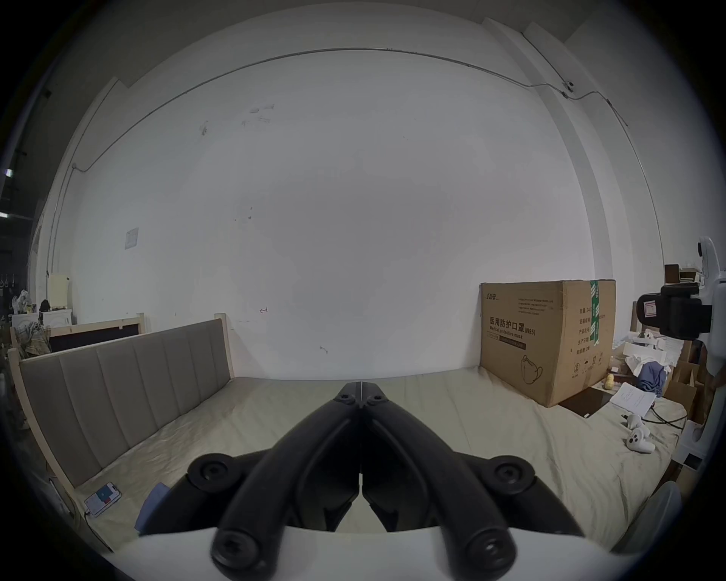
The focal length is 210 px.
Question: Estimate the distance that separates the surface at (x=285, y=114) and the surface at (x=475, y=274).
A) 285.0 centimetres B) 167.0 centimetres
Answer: B

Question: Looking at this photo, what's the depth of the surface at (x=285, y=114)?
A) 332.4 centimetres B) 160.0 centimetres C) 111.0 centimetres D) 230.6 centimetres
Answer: C

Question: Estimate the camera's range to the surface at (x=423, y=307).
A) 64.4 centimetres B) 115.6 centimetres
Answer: B

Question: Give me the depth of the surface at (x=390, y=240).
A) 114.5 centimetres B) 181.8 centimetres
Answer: A

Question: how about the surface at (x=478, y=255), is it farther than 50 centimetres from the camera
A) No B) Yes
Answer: B

